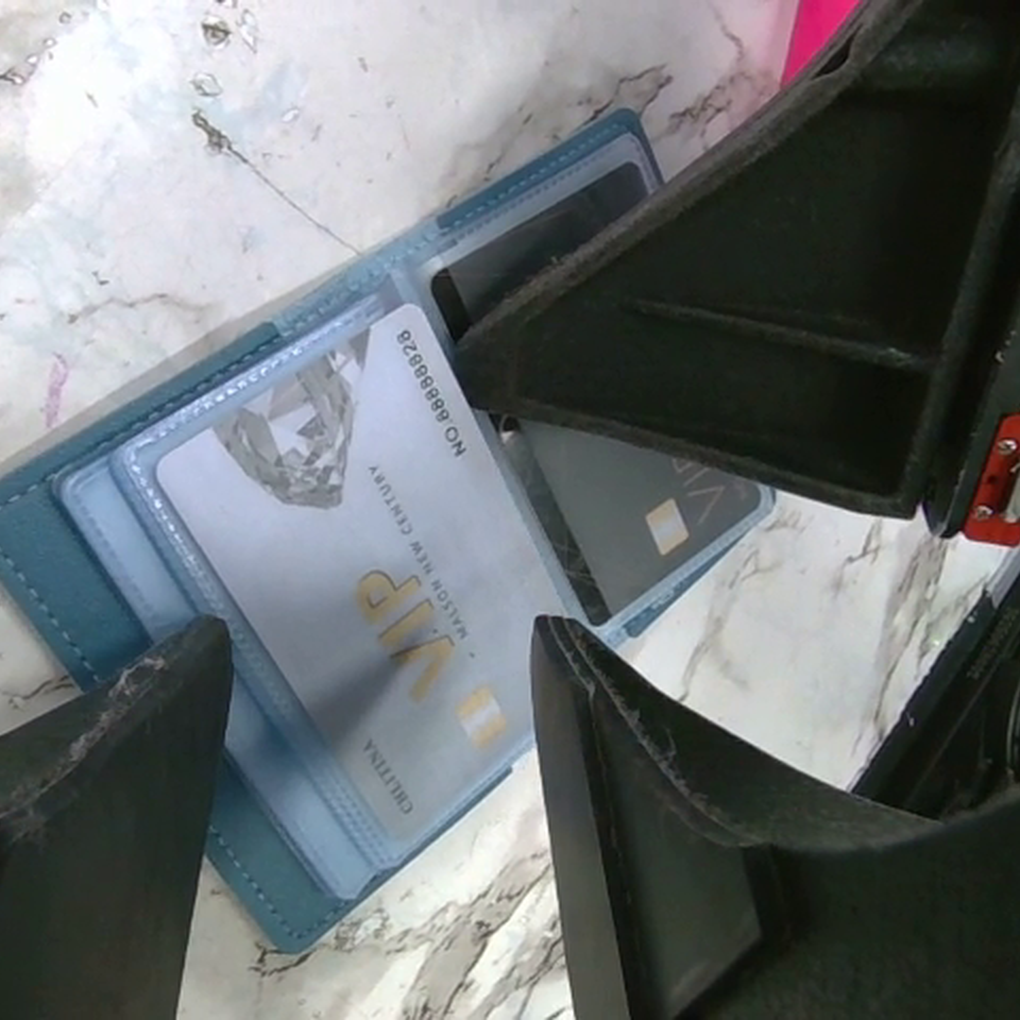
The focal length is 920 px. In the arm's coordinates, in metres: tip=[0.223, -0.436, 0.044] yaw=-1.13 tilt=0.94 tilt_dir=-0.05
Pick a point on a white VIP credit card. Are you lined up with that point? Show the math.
White VIP credit card: at (343, 498)
Spot straight below the gripper: (326, 617)
Error right in the picture ≈ 0.003 m
Error up in the picture ≈ 0.022 m
Picture right, in the arm's axes = (cos(yaw), sin(yaw)) = (cos(-1.13), sin(-1.13)) = (0.427, -0.904)
Picture up, in the arm's axes = (-sin(yaw), cos(yaw)) = (0.904, 0.427)
Move = error right · picture right + error up · picture up = 0.003 · (0.427, -0.904) + 0.022 · (0.904, 0.427) = (0.021, 0.007) m
Target = tip + move = (0.223, -0.436) + (0.021, 0.007) = (0.244, -0.429) m
Distance to move = √(0.021² + 0.007²) = 0.022 m
Lined up (within 0.02 m)? 0.022 ≥ 0.02, so no
